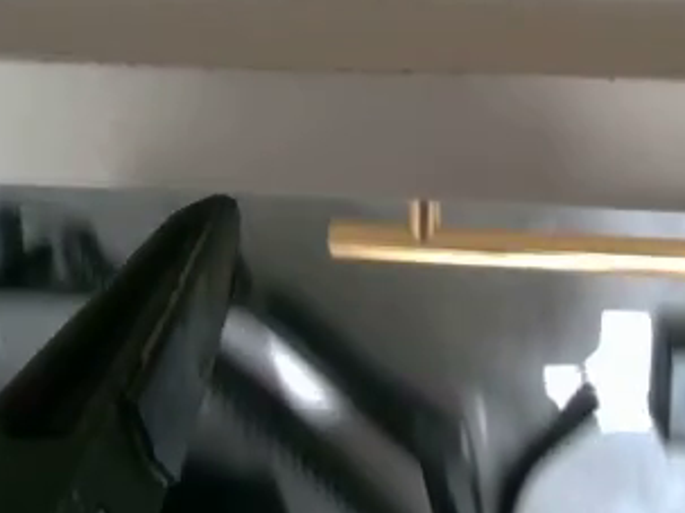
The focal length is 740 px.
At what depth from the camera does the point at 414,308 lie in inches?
25.26

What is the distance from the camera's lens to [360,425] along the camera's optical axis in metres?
0.414

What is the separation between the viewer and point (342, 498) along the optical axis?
1.328ft

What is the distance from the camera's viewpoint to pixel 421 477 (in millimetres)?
415

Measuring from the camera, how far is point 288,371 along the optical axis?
411 millimetres

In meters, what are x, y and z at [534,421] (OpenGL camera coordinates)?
(0.173, -0.149, -0.651)

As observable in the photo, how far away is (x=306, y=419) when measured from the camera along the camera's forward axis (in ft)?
1.331

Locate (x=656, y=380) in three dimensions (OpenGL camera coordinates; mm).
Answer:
(272, -109, -608)

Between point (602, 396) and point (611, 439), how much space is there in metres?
0.044

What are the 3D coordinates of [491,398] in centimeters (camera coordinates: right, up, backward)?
(13.4, -12.8, -65.3)

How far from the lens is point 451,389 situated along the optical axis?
0.660m

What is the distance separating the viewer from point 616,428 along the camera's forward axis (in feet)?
2.080

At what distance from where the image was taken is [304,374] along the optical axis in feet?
1.359
